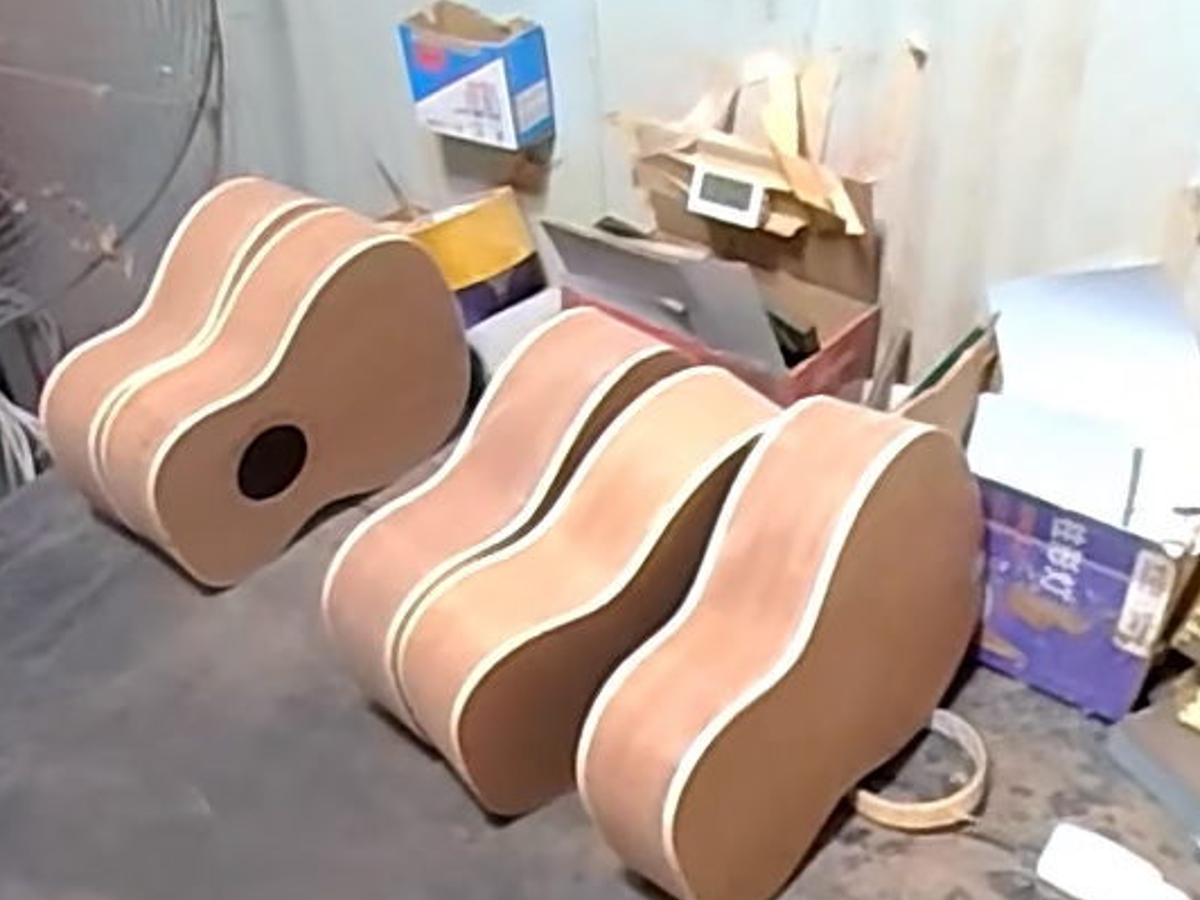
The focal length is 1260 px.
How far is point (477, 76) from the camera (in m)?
0.970
